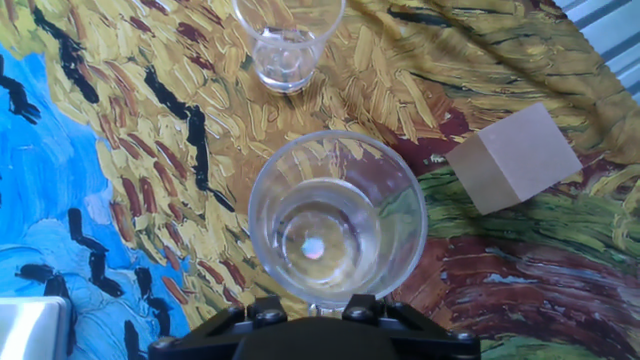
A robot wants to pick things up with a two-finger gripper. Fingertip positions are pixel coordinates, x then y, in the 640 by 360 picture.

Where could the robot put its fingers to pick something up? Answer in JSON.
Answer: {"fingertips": [[483, 118], [535, 207]]}

